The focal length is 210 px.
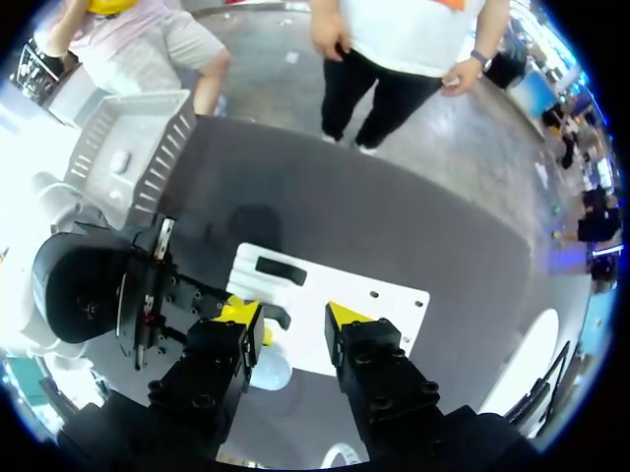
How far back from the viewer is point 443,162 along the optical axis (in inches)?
42.95

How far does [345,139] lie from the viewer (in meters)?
1.099

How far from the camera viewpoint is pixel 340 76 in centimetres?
50.2

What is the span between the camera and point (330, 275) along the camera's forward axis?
273mm

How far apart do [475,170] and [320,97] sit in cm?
122.5

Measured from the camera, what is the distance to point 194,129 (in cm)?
30.8

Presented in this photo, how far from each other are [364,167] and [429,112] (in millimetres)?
1414

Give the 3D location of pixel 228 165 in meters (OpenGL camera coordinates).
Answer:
(-0.114, 0.099, -0.298)

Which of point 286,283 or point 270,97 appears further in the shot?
point 270,97

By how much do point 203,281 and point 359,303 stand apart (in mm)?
225

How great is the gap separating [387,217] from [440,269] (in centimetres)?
12.7

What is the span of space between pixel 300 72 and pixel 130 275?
1608 millimetres

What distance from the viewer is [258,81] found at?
1.184 m

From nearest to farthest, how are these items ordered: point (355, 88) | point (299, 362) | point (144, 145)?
1. point (299, 362)
2. point (144, 145)
3. point (355, 88)

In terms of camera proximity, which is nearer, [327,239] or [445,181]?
[327,239]

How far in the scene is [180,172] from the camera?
0.296 meters

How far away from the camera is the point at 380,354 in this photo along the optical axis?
0.221 feet

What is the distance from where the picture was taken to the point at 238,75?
120.0 centimetres

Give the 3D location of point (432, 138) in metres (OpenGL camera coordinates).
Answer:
(0.879, 0.620, -1.112)

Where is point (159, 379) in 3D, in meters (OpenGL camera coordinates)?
(-0.271, -0.285, -0.246)

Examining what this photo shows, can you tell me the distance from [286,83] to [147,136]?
1.214m

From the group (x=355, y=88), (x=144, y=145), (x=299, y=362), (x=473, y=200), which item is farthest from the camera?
(x=473, y=200)
